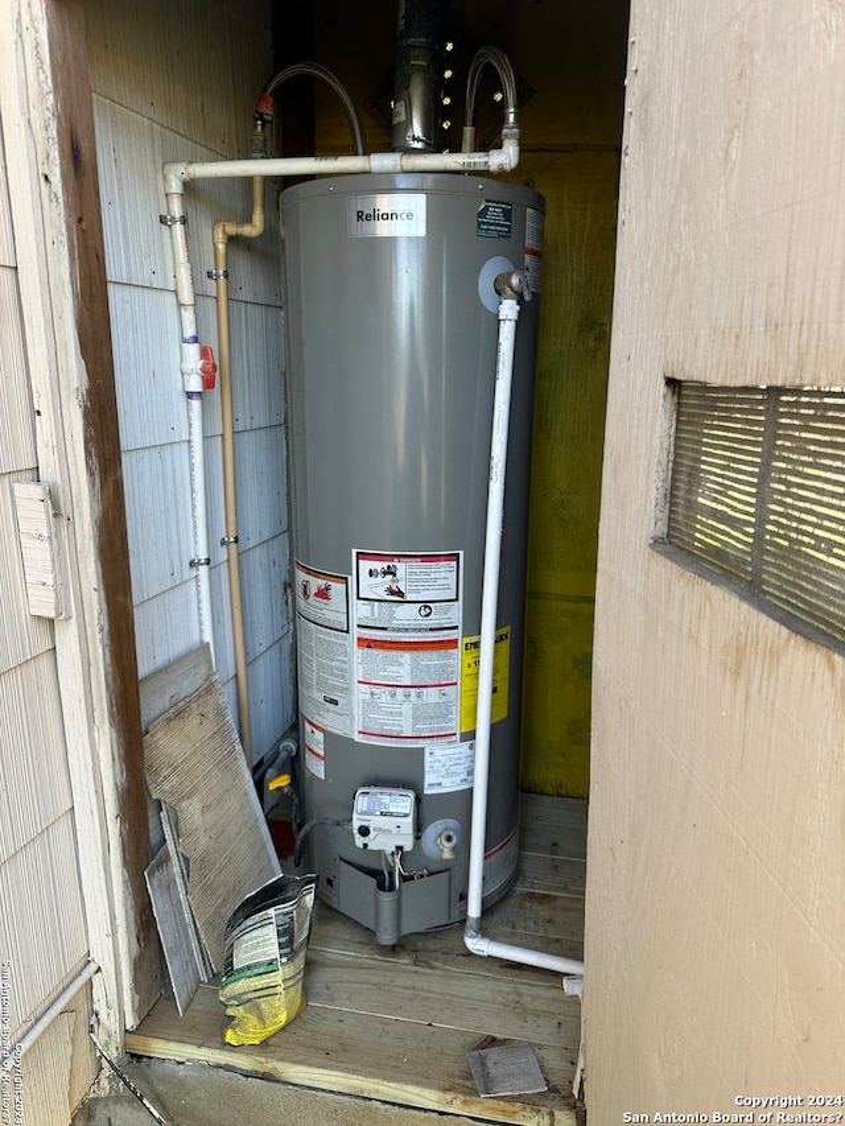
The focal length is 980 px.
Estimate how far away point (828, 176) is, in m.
0.792
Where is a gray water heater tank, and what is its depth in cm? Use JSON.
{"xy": [403, 528], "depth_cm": 167.4}
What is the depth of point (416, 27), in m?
1.694
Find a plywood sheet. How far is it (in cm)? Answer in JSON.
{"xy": [210, 809], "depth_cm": 175.3}
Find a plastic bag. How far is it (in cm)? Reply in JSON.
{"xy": [267, 959], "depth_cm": 157.8}
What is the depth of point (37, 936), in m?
1.435
